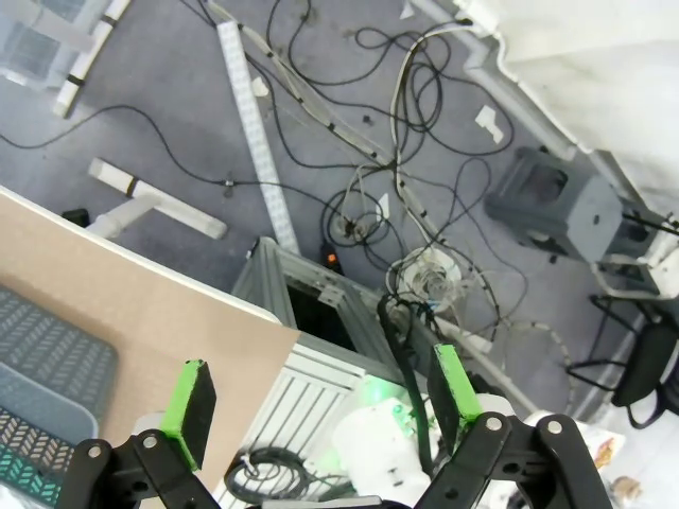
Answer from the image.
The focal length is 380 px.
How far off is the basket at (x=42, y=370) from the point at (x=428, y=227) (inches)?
About 51.8 in apart.

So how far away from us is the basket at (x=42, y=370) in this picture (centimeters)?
Around 28.1 cm.

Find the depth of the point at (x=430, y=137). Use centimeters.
It's 131.1 cm away.

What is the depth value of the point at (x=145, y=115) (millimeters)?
Maybe 1072 mm.

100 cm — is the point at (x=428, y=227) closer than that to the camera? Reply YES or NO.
NO

